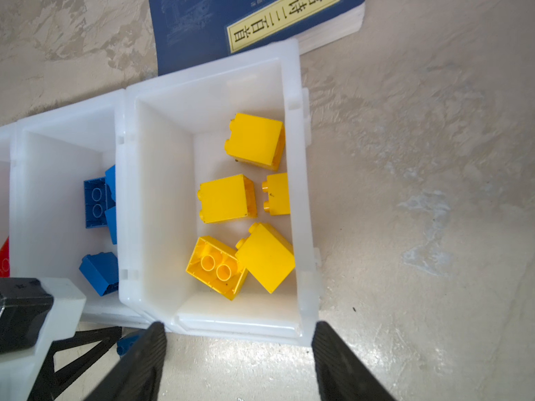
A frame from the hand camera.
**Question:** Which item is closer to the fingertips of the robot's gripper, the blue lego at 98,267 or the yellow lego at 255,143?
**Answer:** yellow lego

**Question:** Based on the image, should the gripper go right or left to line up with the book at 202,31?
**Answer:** left

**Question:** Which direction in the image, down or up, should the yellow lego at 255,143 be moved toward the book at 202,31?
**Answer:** up

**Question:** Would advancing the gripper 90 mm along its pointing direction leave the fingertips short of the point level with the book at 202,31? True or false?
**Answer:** True.

